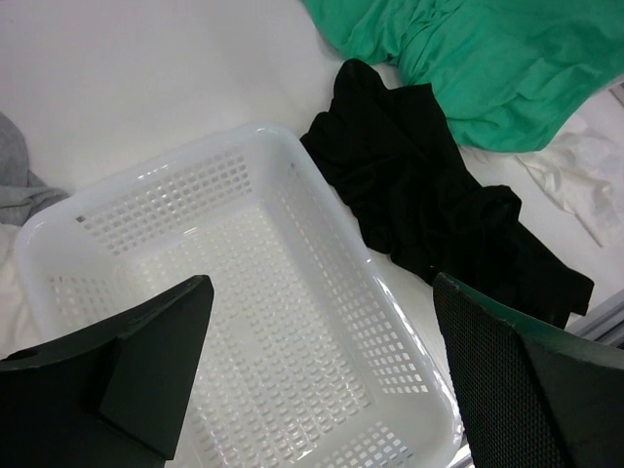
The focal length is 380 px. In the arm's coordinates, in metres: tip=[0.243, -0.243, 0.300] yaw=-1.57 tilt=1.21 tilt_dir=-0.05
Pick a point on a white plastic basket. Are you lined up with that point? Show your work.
White plastic basket: at (147, 175)
Going straight down, the gripper lands at: (288, 336)
Error right in the picture: about -0.136 m
Error up in the picture: about 0.131 m
Picture right, in the arm's axes = (cos(yaw), sin(yaw)) = (cos(-1.57), sin(-1.57)) = (0.001, -1.000)
Picture up, in the arm's axes = (-sin(yaw), cos(yaw)) = (1.000, 0.001)
Move = error right * picture right + error up * picture up = -0.136 * (0.001, -1.000) + 0.131 * (1.000, 0.001) = (0.131, 0.136) m
Target = tip + move = (0.243, -0.243) + (0.131, 0.136) = (0.374, -0.107) m
Distance to move = sqrt(0.131^2 + 0.136^2) = 0.189 m
Lined up (within 0.02 m)? 0.189 >= 0.02, so no
